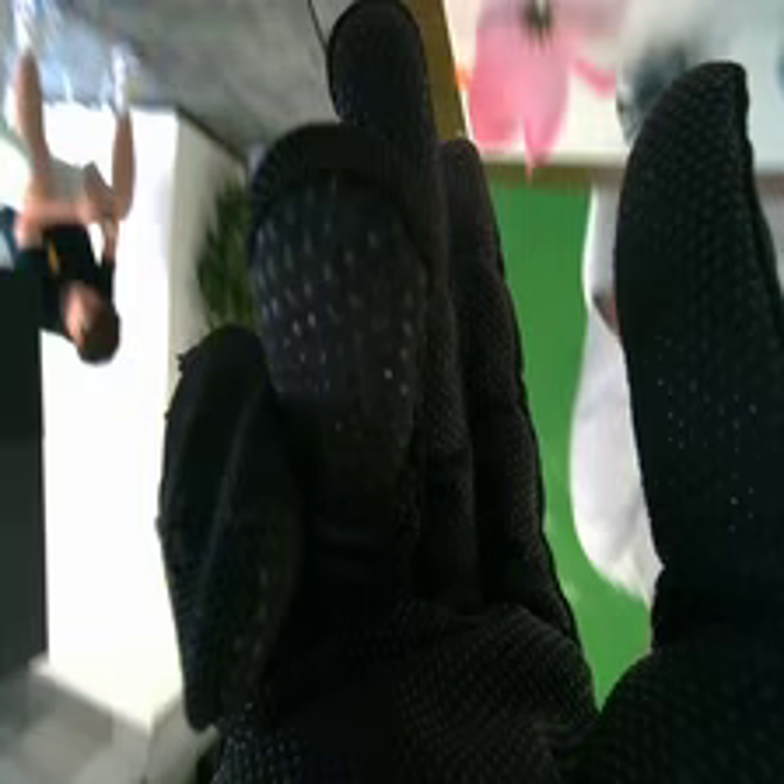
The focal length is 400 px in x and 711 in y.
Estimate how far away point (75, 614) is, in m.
2.434
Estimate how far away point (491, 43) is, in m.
0.209
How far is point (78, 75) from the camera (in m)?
2.303
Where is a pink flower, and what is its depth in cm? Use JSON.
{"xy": [526, 50], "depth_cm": 20.2}
